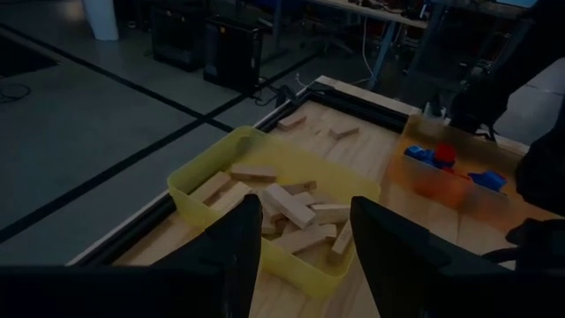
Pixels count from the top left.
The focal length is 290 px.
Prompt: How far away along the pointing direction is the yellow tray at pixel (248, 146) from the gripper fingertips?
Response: 15.5 inches more.

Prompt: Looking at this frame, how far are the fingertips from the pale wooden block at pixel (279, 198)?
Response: Roughly 11.0 inches.

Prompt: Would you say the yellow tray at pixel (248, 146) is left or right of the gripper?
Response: Left!

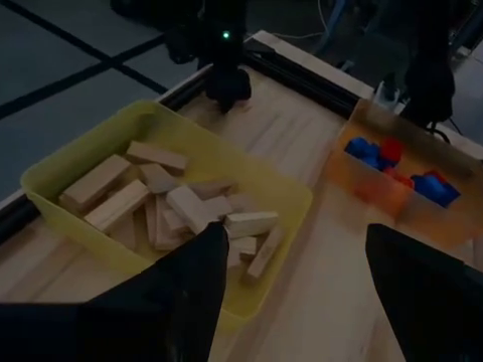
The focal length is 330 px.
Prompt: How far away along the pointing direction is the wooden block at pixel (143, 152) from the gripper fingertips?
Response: 12.5 inches more.

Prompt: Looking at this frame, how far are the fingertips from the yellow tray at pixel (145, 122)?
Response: Roughly 15.0 inches.

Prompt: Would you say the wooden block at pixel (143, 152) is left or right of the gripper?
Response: Left!

